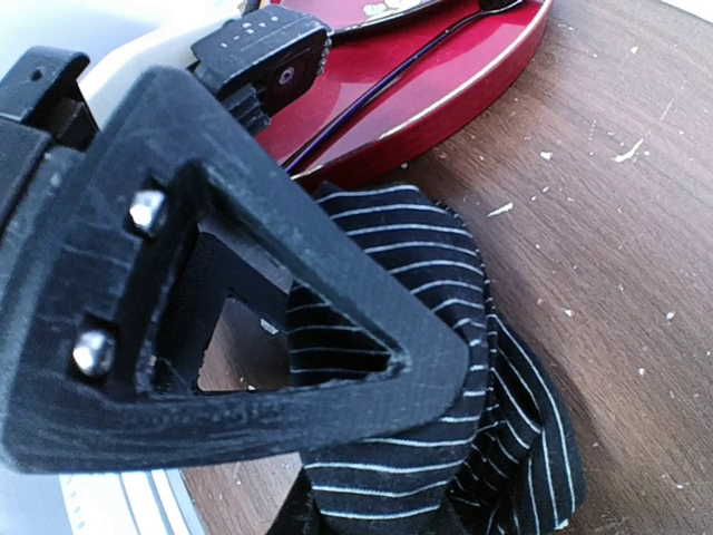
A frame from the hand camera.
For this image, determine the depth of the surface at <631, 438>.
about 8.3 centimeters

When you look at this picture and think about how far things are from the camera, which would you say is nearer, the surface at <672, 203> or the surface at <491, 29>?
the surface at <672, 203>

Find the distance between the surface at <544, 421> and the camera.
about 9.2 centimeters

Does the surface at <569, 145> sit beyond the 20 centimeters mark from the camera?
nope

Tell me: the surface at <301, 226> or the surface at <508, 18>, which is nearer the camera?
the surface at <301, 226>

